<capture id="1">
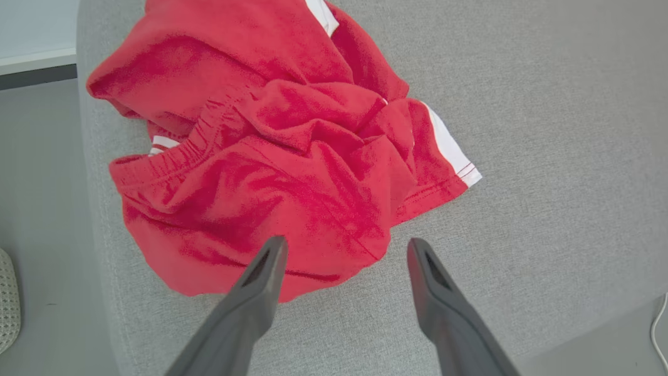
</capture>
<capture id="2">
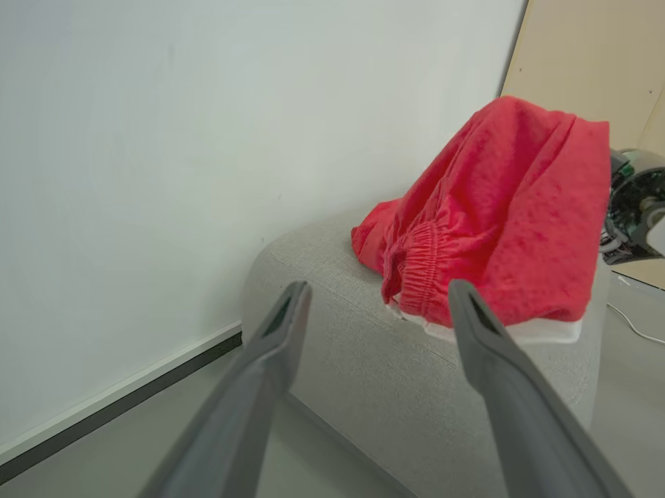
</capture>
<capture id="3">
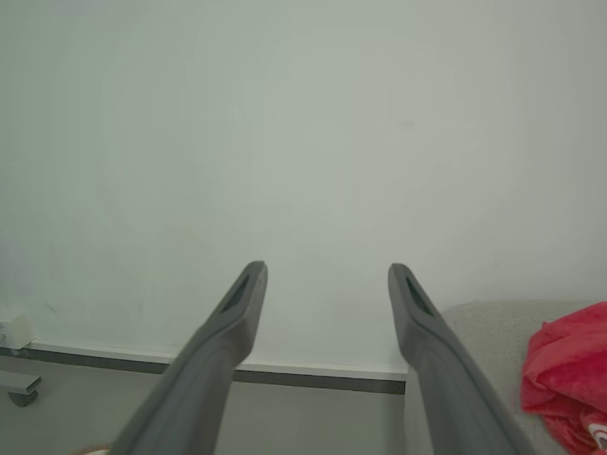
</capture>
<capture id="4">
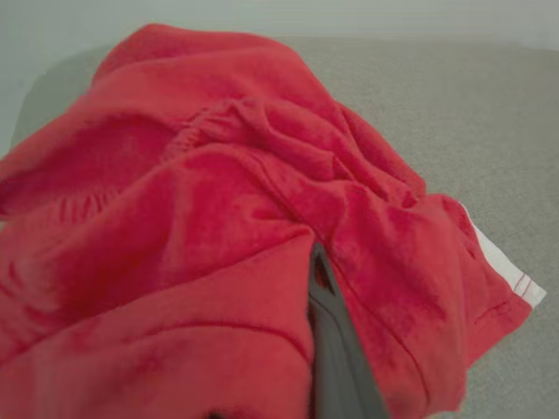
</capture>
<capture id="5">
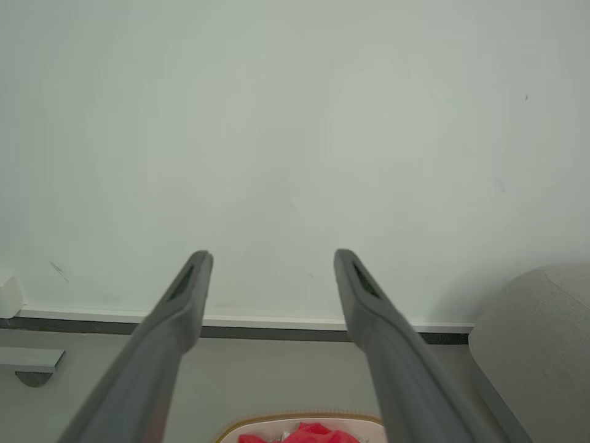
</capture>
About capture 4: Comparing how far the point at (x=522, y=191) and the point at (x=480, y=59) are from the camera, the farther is the point at (x=480, y=59).
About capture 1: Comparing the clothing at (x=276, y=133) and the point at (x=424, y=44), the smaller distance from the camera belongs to the clothing at (x=276, y=133).
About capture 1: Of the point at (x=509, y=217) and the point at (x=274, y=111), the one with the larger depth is the point at (x=509, y=217).
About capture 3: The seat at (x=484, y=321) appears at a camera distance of 389 mm.
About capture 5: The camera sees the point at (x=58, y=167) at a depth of 459 mm.
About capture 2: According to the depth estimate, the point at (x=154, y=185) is 525 mm from the camera.
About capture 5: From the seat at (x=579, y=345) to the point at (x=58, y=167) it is 845 mm.
